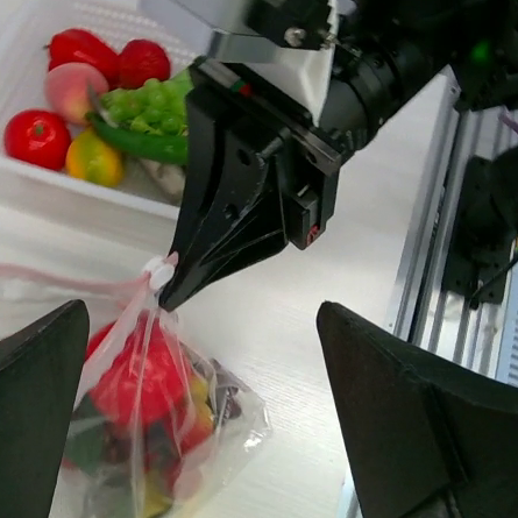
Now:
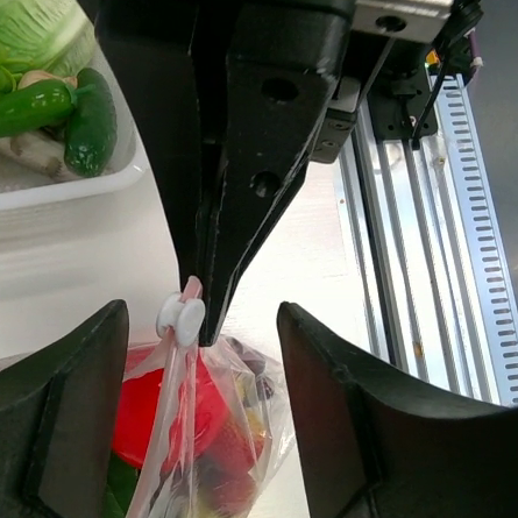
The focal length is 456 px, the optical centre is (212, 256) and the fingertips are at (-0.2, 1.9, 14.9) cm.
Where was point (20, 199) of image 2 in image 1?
[146, 205]
